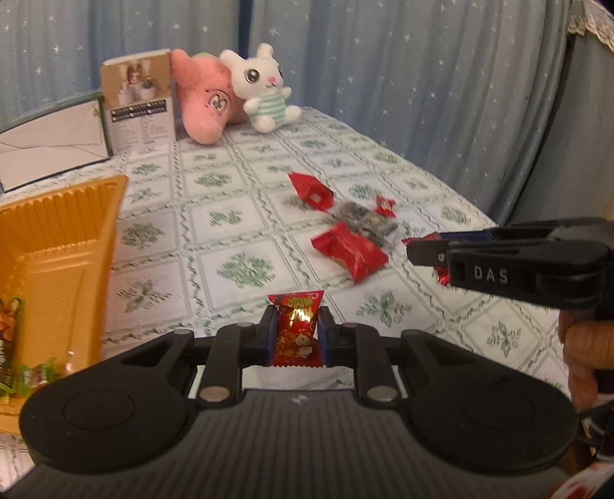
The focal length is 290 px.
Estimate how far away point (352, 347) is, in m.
0.093
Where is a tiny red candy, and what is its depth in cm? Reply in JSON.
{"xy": [385, 205], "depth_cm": 35.5}
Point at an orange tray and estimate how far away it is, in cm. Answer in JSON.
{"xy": [61, 246], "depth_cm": 26.3}
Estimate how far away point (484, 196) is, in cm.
105.8
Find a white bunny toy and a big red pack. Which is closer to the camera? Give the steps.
White bunny toy: pixel (265, 86), depth ≈ 49.5 cm
Big red pack: pixel (347, 251), depth ≈ 27.2 cm
Depths: 27.2 < 49.5
Closer: big red pack
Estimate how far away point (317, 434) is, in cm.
4.9
